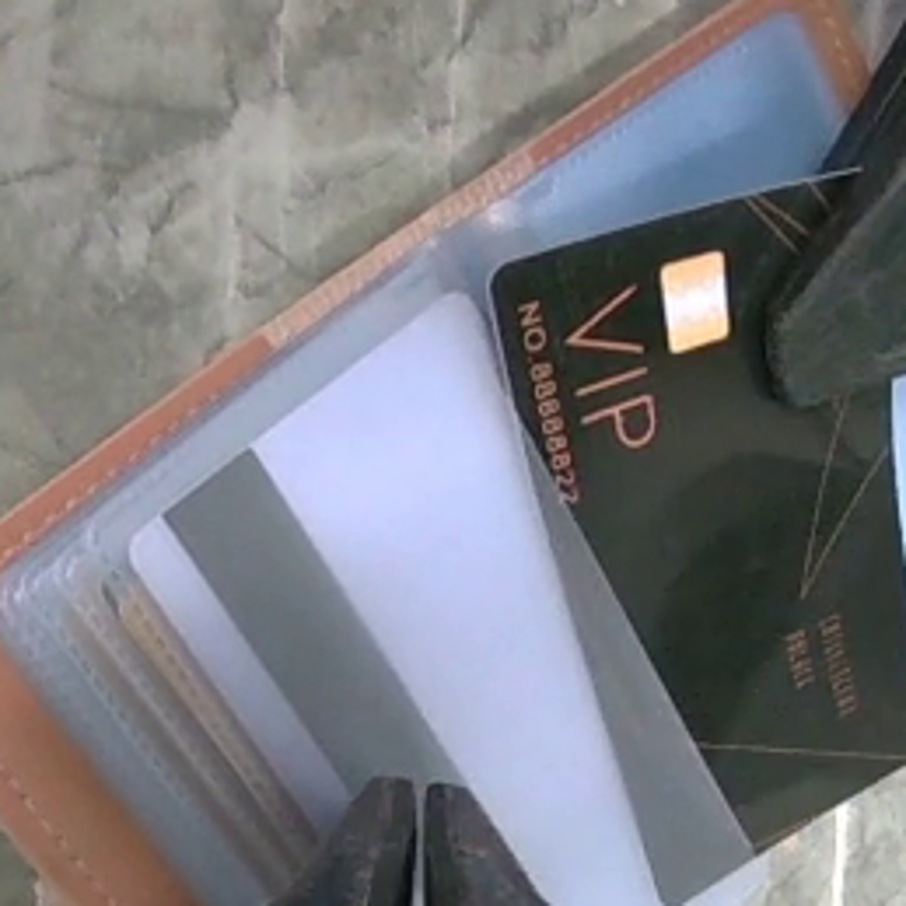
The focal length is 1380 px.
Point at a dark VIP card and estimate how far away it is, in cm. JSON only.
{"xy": [736, 512], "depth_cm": 17.7}
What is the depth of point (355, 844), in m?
0.121
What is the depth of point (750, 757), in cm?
18.3
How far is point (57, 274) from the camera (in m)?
0.151
